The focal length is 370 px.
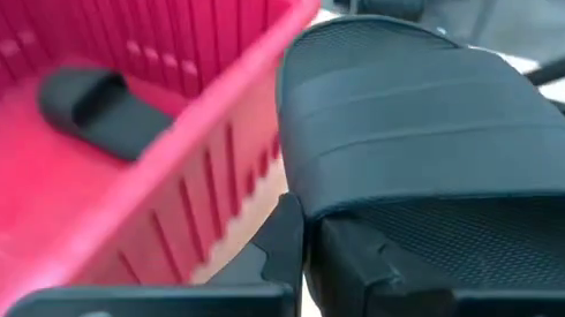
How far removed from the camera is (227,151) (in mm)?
289

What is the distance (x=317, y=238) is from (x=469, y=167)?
4.8 centimetres

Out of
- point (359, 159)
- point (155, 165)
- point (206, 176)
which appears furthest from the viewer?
point (206, 176)

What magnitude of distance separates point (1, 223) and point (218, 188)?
0.916ft

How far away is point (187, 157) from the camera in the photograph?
0.220 m

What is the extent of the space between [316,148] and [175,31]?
0.402 meters

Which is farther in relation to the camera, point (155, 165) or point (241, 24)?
point (241, 24)

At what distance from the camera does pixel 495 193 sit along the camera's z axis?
99mm

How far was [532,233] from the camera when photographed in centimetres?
11.7

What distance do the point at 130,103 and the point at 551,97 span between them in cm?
59.3

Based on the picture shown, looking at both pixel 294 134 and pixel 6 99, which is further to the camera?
pixel 6 99

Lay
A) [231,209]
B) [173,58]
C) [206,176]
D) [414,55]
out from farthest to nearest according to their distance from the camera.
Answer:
[173,58]
[231,209]
[206,176]
[414,55]

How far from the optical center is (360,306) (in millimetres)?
64

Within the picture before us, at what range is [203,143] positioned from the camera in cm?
23.3

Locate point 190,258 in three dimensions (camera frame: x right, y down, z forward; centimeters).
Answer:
(-7.7, 8.4, 31.3)

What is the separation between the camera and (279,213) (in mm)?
91

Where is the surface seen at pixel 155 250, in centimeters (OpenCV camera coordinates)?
(-8.5, 6.1, 24.8)

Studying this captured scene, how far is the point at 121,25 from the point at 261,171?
292mm

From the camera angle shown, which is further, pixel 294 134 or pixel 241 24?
pixel 241 24

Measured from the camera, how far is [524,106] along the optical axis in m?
0.116

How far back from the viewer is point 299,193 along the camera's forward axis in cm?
10.7

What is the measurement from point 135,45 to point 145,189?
0.385 meters

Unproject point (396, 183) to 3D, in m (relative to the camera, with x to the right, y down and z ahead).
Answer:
(0.030, 0.007, 0.100)
